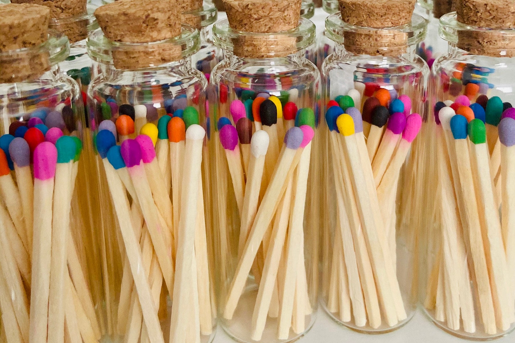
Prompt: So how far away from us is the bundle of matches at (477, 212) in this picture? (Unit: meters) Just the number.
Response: 0.182

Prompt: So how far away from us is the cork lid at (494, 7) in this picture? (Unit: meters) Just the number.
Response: 0.171

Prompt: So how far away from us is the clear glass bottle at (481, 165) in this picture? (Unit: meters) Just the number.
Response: 0.176

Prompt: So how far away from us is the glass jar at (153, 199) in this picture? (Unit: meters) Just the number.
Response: 0.170

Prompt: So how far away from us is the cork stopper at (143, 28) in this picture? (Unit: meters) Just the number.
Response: 0.161

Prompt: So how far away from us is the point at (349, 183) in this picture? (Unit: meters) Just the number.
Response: 0.180

